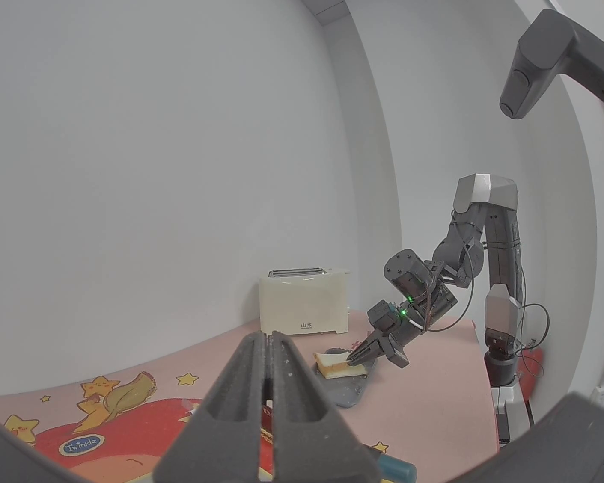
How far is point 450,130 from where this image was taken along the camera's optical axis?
114.1 centimetres

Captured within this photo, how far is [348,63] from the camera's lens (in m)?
1.50

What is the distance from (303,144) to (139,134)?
2.444ft

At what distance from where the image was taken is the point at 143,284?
0.39 m

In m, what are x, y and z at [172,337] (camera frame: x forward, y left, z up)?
(0.437, 0.286, -0.228)

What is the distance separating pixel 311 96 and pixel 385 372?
4.222 feet

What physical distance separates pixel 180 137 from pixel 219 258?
332mm

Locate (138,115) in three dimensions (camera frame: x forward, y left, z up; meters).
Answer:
(0.364, 0.355, 0.279)

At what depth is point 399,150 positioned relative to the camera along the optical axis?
51.01 inches

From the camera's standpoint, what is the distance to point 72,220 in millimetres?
267

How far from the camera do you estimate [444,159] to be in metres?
1.18

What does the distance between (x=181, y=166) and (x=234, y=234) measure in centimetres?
24.0

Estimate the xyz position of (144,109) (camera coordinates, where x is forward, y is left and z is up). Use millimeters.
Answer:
(376, 350, 302)

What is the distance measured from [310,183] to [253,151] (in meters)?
0.39

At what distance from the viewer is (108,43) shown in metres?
0.27

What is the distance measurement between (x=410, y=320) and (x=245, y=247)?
1.565ft

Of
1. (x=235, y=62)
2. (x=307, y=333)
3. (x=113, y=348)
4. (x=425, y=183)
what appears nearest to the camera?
(x=113, y=348)

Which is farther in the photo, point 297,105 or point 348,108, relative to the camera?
point 348,108

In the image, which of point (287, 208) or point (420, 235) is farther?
point (420, 235)

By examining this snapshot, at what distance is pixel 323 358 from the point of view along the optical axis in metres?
0.41

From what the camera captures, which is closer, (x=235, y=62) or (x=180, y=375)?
(x=180, y=375)

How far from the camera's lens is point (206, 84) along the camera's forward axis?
0.52 metres

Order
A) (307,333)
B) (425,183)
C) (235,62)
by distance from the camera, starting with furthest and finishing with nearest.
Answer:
(425,183) > (235,62) > (307,333)
